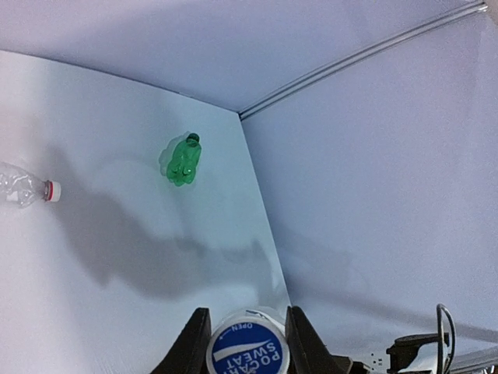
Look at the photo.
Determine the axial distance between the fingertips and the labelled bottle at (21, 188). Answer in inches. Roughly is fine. About 8 in.
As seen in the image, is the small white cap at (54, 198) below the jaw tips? No.
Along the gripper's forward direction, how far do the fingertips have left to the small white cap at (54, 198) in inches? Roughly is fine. About 9 in.
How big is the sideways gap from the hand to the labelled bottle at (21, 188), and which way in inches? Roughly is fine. Left by 13 in.
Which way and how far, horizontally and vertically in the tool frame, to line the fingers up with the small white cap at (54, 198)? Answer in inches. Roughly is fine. Left by 11 in, then down by 3 in.
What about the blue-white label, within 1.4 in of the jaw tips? Yes.
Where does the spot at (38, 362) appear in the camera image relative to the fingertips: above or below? Below.
